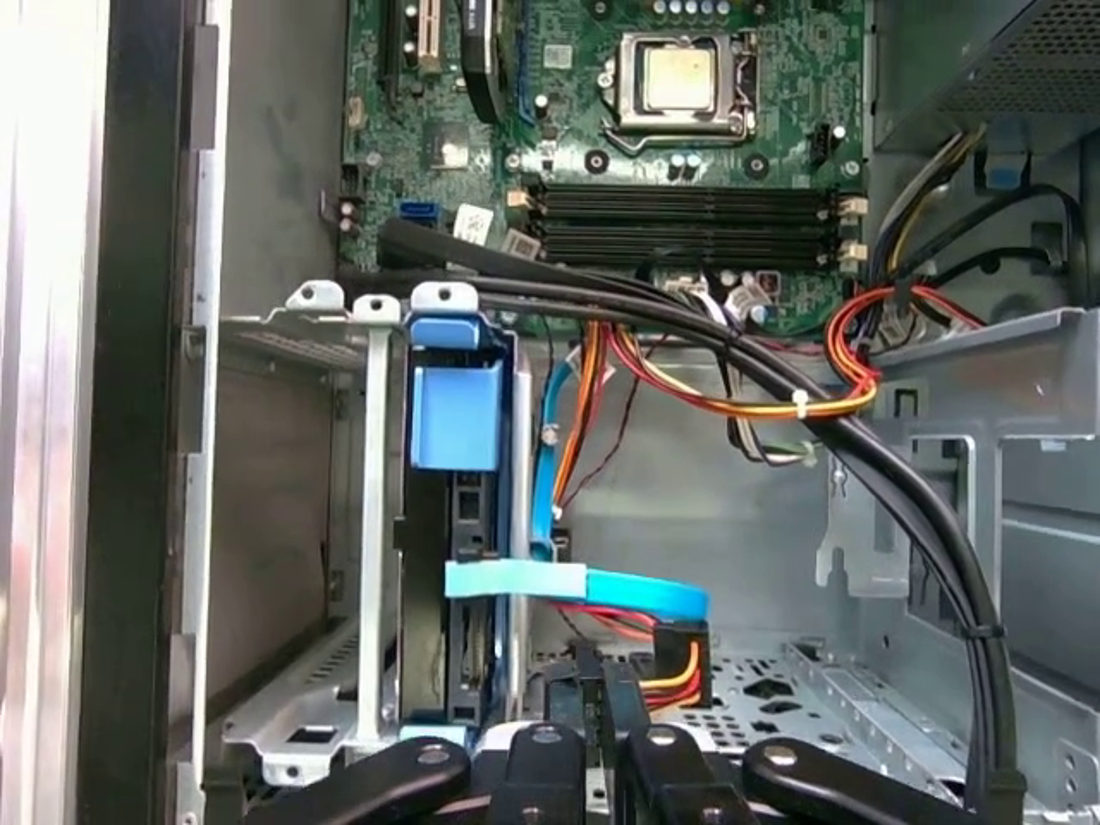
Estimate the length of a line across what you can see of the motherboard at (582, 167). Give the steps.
Real size ≈ 24.1 cm
Edges: (342, 167), (861, 167)
Size in pixels = 861 − 342 = 519 px
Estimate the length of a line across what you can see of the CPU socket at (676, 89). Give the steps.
Real size ≈ 7.1 cm
Edges: (602, 90), (755, 88)
Size in pixels = √((755 − 602)² + (90 − 88)²) = 153 px
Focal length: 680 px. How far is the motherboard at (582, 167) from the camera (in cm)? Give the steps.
Distance from the camera = focal length × real size / size in pixels = 680 × 24.1 / 519 = 31.6 cm
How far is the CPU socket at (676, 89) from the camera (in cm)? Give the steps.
Distance from the camera = focal length × real size / size in pixels = 680 × 7.1 / 153 = 31.6 cm
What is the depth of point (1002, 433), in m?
0.211
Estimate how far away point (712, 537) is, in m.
0.327
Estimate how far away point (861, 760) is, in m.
0.216
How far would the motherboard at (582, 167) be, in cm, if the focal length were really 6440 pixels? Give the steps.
Distance from the camera = focal length × real size / size in pixels = 6440 × 24.1 / 519 = 299.0 cm
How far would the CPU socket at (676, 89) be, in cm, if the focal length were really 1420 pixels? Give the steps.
Distance from the camera = focal length × real size / size in pixels = 1420 × 7.1 / 153 = 65.9 cm
